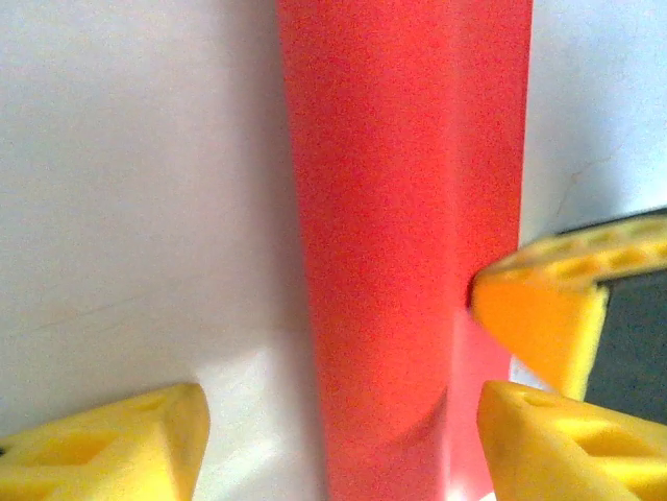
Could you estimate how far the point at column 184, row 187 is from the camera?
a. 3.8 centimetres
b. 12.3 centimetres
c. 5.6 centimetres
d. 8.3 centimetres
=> d
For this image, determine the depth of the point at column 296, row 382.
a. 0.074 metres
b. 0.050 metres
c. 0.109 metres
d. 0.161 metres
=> c
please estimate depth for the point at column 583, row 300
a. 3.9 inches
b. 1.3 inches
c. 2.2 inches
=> a
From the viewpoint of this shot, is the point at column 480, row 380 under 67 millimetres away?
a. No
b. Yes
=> a
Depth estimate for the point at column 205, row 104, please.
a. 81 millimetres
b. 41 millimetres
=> a
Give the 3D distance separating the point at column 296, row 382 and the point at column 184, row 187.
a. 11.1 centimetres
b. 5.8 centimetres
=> b
